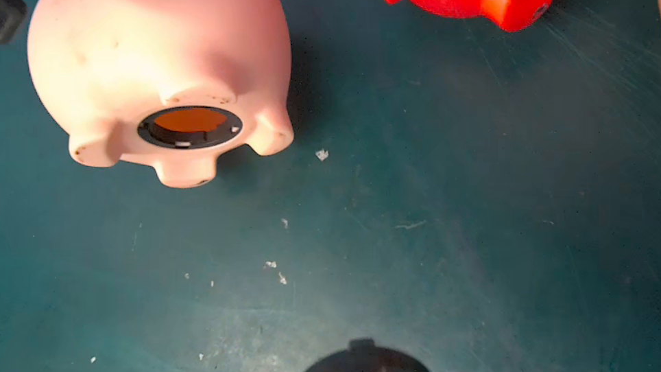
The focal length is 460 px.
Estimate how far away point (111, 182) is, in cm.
28.8
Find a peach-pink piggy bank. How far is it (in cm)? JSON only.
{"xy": [158, 31], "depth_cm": 18.3}
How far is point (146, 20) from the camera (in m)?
0.183
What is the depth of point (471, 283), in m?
0.209
